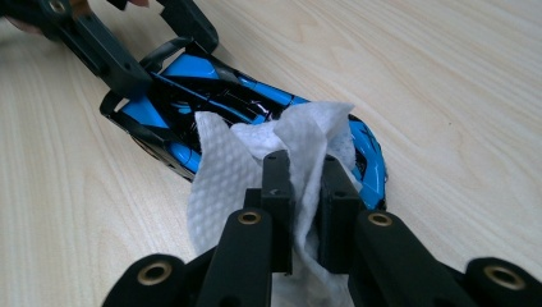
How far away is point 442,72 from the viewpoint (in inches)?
6.83

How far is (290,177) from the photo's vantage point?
0.09 m

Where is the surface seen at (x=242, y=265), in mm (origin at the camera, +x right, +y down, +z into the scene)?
(-5, 22, 54)

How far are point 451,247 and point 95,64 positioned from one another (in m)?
0.18

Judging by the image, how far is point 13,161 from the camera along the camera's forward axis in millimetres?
174

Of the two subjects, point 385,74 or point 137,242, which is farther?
point 385,74

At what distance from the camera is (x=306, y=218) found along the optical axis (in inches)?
3.11

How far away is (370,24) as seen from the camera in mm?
207

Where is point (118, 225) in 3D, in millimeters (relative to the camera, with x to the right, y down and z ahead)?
(-79, 37, 143)

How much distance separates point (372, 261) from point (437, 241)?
0.277 ft

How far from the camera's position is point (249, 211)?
71 millimetres

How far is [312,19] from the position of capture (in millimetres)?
218

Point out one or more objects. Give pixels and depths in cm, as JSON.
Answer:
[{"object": "crumpled white wipe", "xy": [224, 186], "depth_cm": 9.3}]

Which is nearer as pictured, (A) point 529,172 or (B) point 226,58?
(A) point 529,172

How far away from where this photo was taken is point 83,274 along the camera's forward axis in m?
0.13

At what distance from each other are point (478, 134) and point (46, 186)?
0.24 metres

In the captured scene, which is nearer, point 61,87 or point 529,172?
point 529,172

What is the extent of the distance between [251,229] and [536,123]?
0.17 metres
